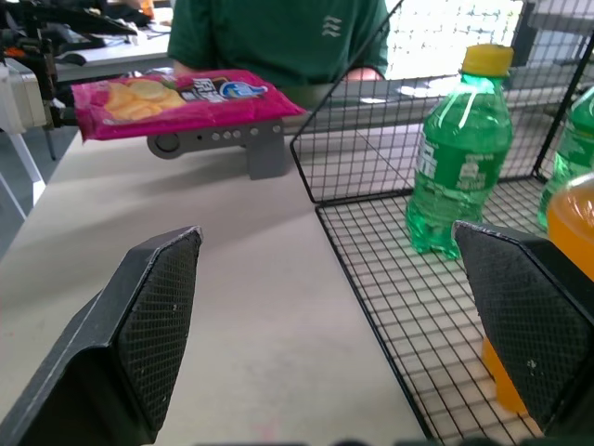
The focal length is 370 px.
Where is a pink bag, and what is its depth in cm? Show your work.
Position in the image: (147, 106)
Endpoints: (76, 113), (280, 92)
Apparent span = √((280 - 76)² + (113 - 92)²) = 205 px
True span ≈ 20.4 cm
Distance from the camera = focal length × true span / apparent span = 370 × 20.4 / 205 = 36.8 cm
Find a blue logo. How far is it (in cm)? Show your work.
Position in the image: (238, 90)
Endpoints: (220, 90), (266, 90)
Apparent span = 266 - 220 = 46 px
True span ≈ 5.1 cm
Distance from the camera = focal length × true span / apparent span = 370 × 5.1 / 46 = 41.0 cm
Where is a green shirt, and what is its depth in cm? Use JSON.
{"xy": [293, 42], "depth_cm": 84.3}
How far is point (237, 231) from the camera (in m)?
0.333
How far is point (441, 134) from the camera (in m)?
0.258
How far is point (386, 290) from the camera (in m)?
0.275
